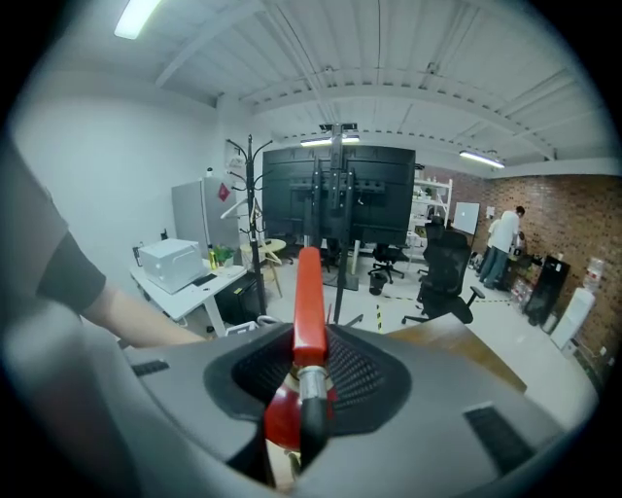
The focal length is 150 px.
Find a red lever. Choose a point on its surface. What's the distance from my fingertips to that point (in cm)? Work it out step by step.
Where the fingertips would meet: at (300, 315), depth ≈ 10.7 cm
Red lever: at (309, 329), depth ≈ 10.4 cm
Forward = object depth − fingertip depth = 10.4 − 10.7 = -0.3 cm
Right of the fingertips ≈ 0.7 cm
Down from the fingertips ≈ 1.0 cm
Total distance = √(forward² + right² + down²) = √((-0.3)² + 0.7² + 1.0²) = 1.3 cm
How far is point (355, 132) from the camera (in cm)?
272.1
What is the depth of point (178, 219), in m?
1.246
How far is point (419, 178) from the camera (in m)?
2.533
